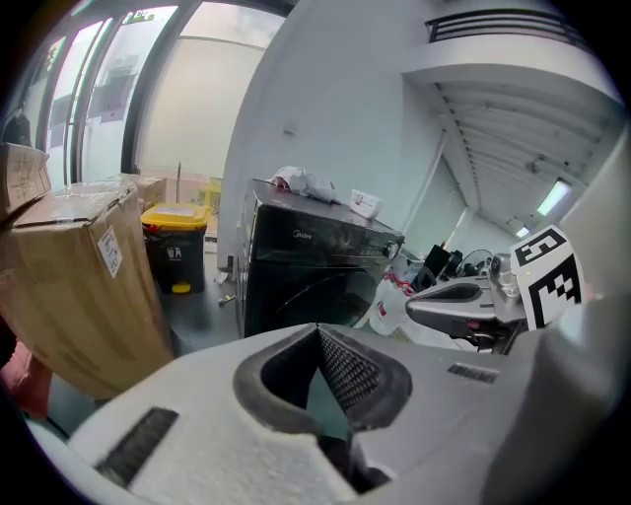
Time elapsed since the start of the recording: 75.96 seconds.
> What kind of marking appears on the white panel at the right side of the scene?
Black, blocky square-marker pattern
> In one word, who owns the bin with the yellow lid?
Unknown
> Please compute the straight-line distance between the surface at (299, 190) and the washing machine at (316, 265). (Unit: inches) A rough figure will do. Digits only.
13
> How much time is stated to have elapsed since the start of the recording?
75.96 seconds
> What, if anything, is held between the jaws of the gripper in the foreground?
Nothing
